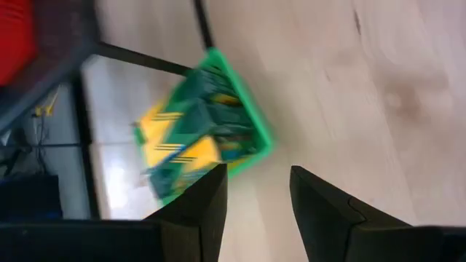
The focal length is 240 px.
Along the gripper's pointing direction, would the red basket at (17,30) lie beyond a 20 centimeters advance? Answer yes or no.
No
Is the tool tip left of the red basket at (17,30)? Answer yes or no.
No
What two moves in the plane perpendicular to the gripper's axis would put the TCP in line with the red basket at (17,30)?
Left: 19.4 centimeters; up: 7.0 centimeters
